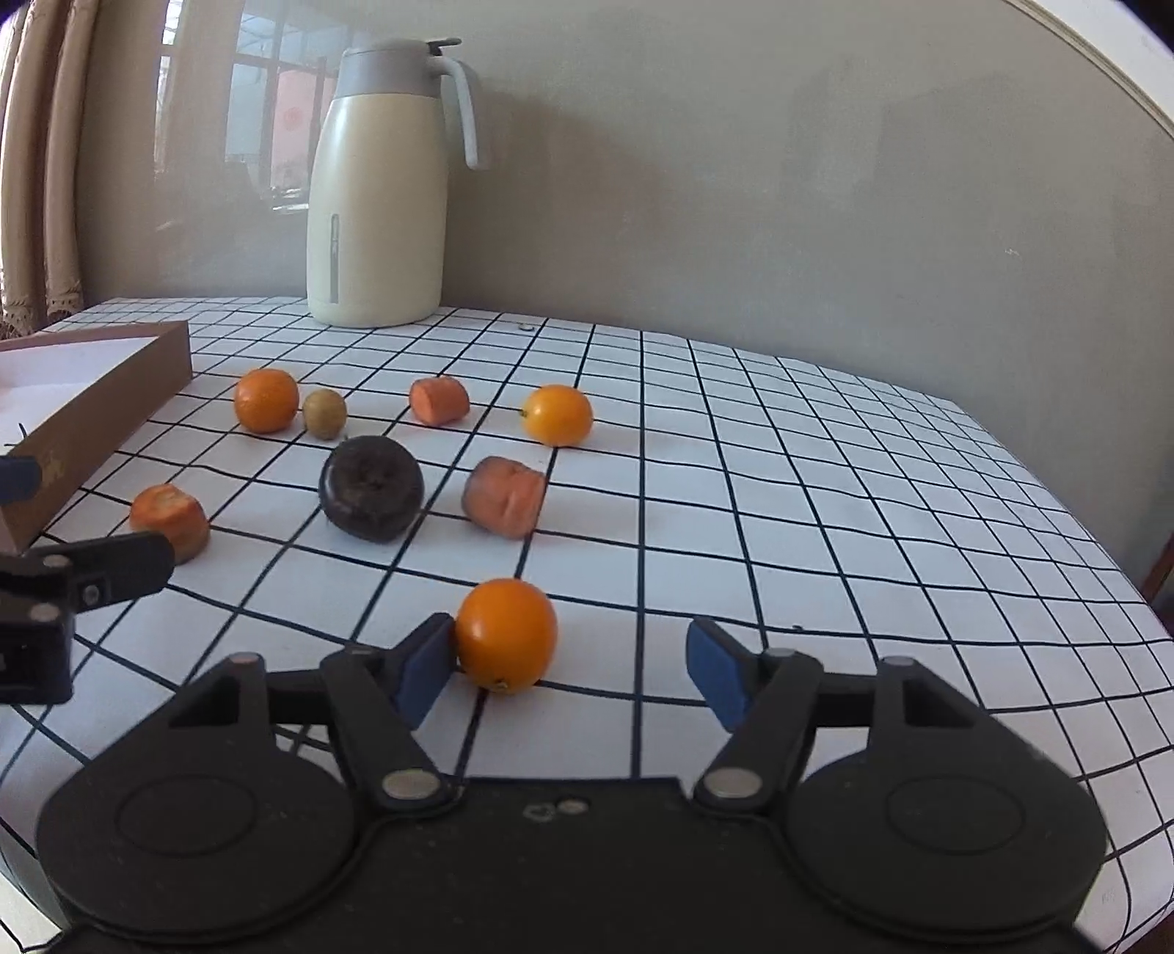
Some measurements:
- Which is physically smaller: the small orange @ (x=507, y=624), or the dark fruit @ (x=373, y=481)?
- The small orange
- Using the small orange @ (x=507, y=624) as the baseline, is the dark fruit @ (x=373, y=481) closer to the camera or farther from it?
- Farther
